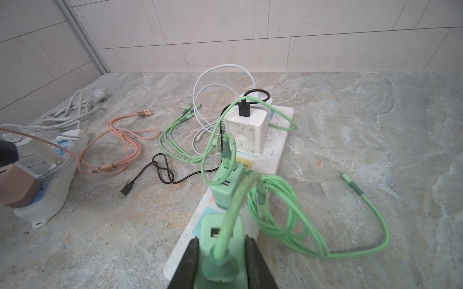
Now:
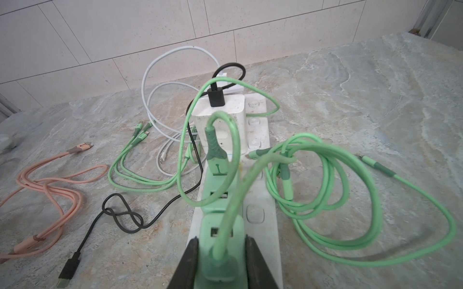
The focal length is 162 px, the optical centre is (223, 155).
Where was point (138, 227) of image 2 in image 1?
[170, 181]
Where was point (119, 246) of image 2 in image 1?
[156, 187]
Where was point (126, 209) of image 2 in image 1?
[165, 166]
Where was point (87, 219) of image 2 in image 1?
[141, 163]
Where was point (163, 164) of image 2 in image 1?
[197, 143]
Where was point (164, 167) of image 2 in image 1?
[197, 145]
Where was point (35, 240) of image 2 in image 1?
[112, 166]
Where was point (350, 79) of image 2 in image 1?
[392, 112]
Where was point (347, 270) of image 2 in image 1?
[301, 258]
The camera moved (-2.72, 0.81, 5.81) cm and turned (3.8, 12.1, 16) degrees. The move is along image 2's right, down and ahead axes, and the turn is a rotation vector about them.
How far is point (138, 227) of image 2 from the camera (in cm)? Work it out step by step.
Same point in image 1: (170, 181)
Lens distortion: small, but non-square pixels can throw off triangulation
Estimated depth ≈ 19.1 cm
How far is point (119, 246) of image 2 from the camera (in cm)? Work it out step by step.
Same point in image 1: (156, 187)
Lens distortion: small, but non-square pixels can throw off triangulation
Estimated depth ≈ 18.2 cm
